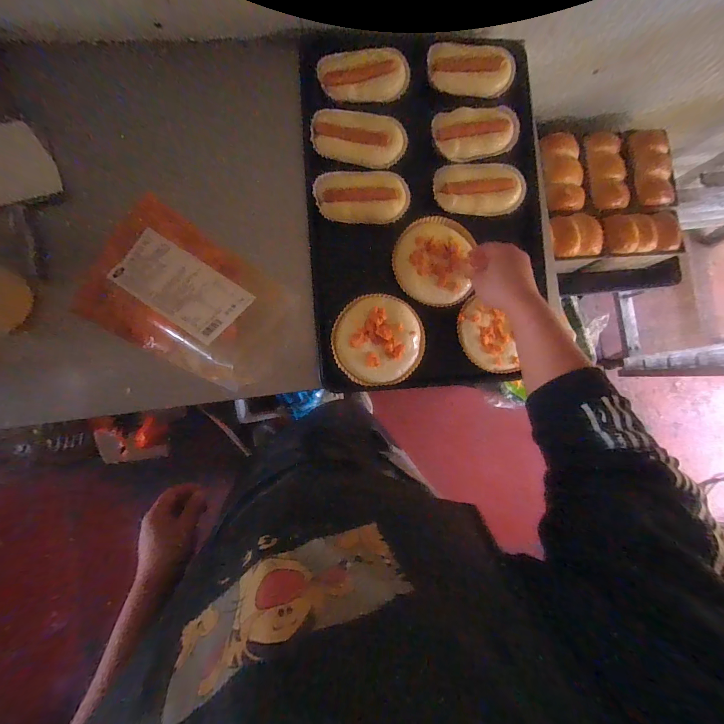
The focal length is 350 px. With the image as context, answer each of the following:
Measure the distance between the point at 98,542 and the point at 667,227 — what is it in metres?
2.038

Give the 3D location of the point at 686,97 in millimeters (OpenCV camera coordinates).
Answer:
(893, -729, 956)

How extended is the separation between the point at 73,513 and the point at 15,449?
0.323 metres

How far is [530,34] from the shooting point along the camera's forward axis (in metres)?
0.659

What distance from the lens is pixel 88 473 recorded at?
4.081 ft

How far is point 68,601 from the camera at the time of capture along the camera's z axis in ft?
3.985

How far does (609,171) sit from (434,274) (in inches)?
25.91

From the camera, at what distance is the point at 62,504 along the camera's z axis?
1221 mm

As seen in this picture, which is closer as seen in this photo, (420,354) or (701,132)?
(420,354)

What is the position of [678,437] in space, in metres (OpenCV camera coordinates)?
(1.471, 0.353, 1.613)

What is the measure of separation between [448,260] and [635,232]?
59.6cm

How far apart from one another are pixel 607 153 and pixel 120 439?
4.826 ft

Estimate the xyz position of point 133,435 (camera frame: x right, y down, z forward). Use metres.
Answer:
(-0.633, 0.204, 0.959)

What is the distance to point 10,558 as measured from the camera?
1169mm

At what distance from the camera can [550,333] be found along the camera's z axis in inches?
16.94

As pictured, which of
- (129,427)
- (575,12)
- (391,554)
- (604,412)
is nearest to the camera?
(391,554)

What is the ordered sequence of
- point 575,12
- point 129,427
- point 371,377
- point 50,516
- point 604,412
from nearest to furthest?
1. point 604,412
2. point 371,377
3. point 575,12
4. point 129,427
5. point 50,516

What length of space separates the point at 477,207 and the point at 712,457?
1980mm

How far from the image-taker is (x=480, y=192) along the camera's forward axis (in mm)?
597

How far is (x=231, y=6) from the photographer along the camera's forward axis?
56.6cm

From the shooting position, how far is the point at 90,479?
124.7 centimetres

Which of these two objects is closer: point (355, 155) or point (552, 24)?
point (355, 155)

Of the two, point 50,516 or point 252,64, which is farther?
point 50,516
